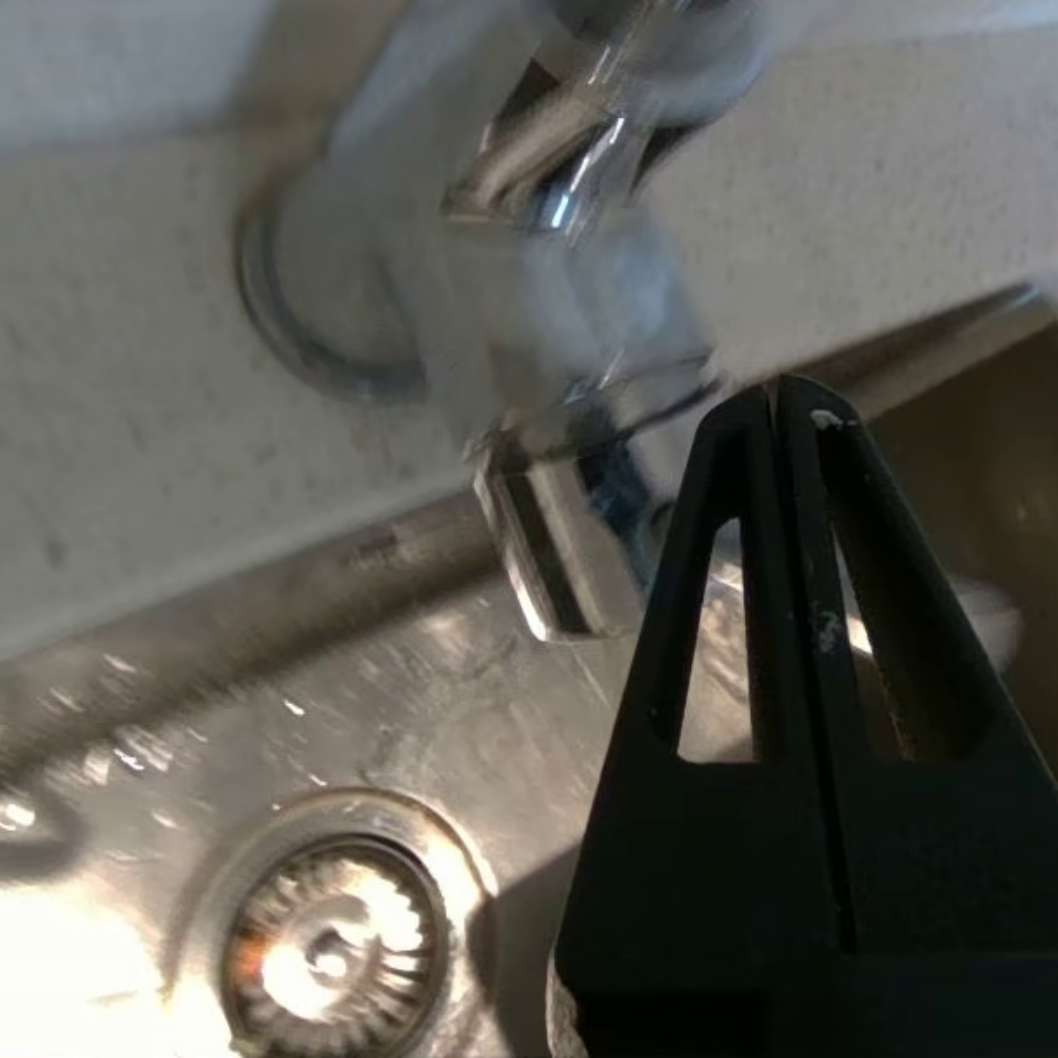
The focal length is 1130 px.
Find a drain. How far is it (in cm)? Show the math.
Position in the image: (324, 977)
Edge pixels: (188, 925), (468, 925)
Apparent size = 468 - 188 = 280 px
Physical size ≈ 10.0 cm
Distance from the camera = focal length * physical size / apparent size = 1130 * 10.0 / 280 = 40.4 cm
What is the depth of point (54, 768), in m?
0.368
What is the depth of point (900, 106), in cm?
35.8
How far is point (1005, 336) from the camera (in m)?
0.399
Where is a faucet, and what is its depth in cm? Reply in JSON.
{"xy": [454, 259], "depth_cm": 16.6}
